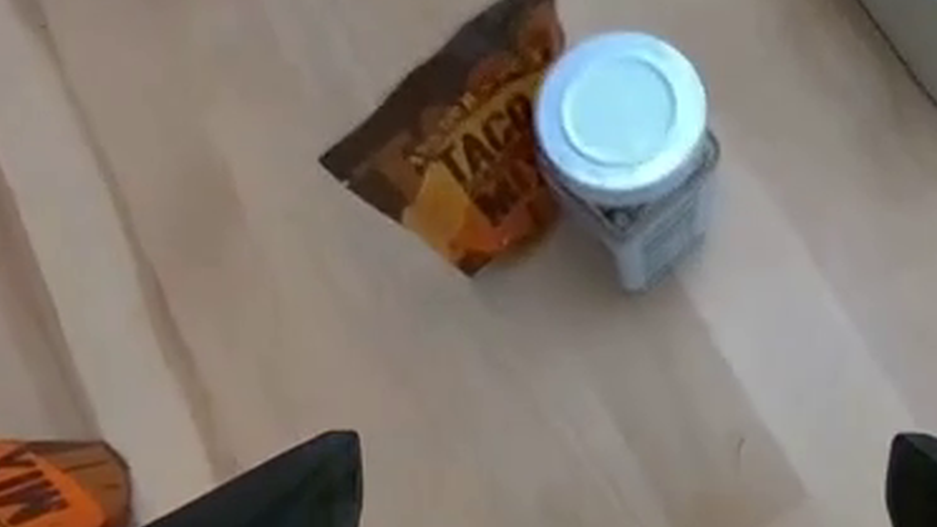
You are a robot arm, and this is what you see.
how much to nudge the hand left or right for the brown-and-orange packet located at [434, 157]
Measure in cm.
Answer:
left by 4.4 centimeters
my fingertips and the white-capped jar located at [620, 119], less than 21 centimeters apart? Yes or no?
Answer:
yes
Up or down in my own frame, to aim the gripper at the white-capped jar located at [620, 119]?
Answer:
up
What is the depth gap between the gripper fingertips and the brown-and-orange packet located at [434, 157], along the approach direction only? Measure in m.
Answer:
0.144 meters
